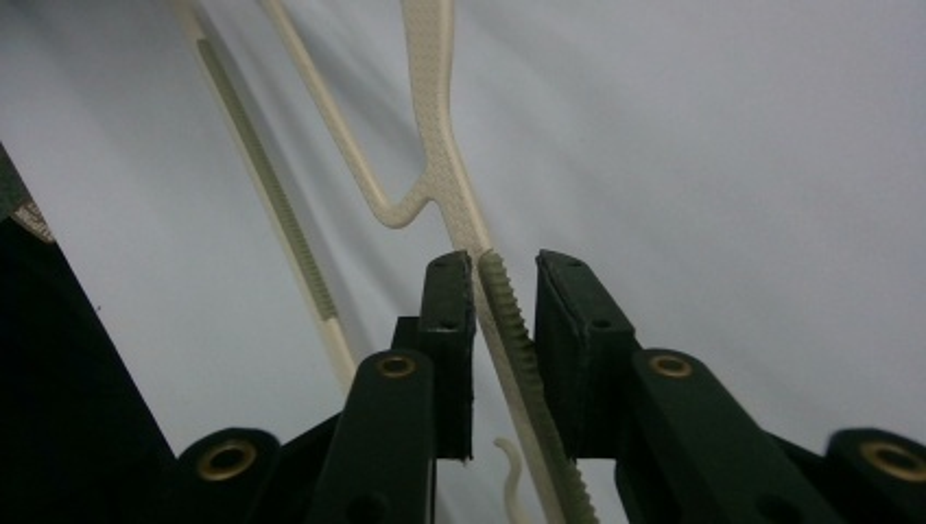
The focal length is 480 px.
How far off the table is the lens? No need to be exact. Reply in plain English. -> The camera is at 7 inches.
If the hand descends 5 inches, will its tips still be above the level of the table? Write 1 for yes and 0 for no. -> 0.
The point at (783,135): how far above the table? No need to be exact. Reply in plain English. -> Its height is 0 inches.
